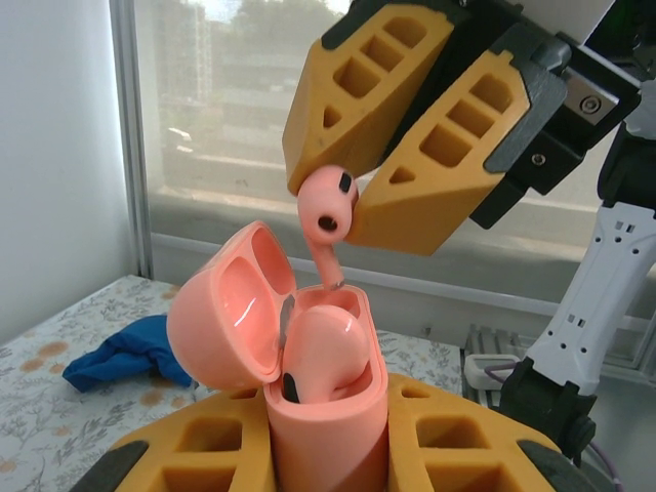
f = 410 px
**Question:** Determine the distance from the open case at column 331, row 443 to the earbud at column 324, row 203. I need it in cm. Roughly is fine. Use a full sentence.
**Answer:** In the real scene, the open case at column 331, row 443 and the earbud at column 324, row 203 are separated by 5cm, point to point.

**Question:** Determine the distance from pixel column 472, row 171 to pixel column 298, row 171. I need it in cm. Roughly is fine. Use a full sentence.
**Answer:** In the real scene, pixel column 472, row 171 and pixel column 298, row 171 are separated by 4cm, point to point.

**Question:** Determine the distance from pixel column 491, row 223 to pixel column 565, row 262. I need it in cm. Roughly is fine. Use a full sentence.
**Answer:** In the real scene, pixel column 491, row 223 and pixel column 565, row 262 are separated by 72cm, point to point.

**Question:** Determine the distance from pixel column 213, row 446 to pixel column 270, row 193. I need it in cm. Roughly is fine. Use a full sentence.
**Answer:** In the real scene, pixel column 213, row 446 and pixel column 270, row 193 are separated by 80cm, point to point.

